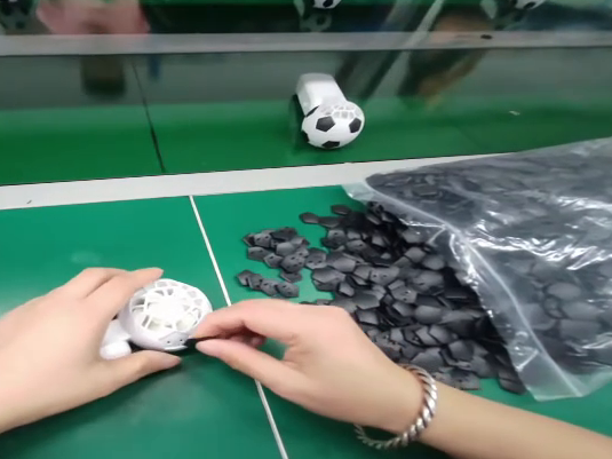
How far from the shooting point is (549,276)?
336 millimetres

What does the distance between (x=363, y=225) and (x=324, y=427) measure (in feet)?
0.759

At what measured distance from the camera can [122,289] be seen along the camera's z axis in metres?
0.178

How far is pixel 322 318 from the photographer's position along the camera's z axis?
0.628 feet

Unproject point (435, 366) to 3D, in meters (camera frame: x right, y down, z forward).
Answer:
(0.090, 0.135, 0.296)

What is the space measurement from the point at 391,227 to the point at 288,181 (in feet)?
0.363

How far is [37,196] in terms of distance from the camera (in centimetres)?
28.5

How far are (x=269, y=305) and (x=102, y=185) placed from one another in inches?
9.83

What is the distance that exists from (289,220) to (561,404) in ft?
0.856

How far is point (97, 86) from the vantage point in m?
1.505

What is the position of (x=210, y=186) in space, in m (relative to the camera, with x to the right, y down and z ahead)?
(-0.094, -0.059, 0.361)

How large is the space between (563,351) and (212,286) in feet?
0.816

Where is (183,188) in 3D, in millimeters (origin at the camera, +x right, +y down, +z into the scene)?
(-119, -56, 348)

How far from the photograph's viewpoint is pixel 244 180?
1.231 feet

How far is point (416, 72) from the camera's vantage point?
2427 millimetres

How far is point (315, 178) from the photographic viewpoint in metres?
0.395

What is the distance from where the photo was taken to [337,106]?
441 millimetres

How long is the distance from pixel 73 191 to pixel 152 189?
0.077 m
